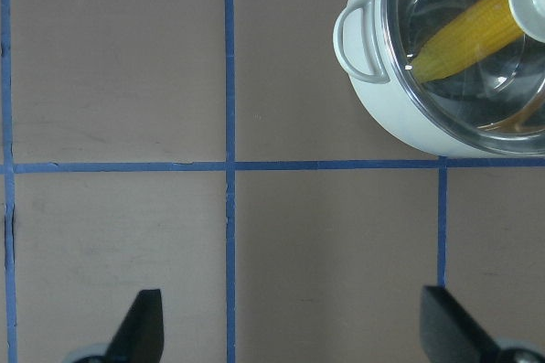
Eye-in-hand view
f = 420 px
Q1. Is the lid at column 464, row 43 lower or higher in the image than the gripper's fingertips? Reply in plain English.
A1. The lid at column 464, row 43 is higher in the image.

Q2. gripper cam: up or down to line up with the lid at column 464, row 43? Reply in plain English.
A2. Judging by the wrist camera, the tool tip reaches alignment with the lid at column 464, row 43 by moving up.

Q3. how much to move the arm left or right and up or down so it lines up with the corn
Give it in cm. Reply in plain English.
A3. The planar move that aligns the end effector with the corn is 20.1cm right and 14.0cm up.

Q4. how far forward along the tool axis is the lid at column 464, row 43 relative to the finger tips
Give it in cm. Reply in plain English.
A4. In the gripper's forward direction, the gap from the tips to the lid at column 464, row 43 measures 24.7cm.

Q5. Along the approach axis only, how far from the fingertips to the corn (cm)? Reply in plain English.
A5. In the pointing direction, the distance still to close between the jaws and the corn is 24.5cm.

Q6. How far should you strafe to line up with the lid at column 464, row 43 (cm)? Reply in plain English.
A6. In the left-right direction, the lid at column 464, row 43 is displaced from the claw by 18.4cm right.

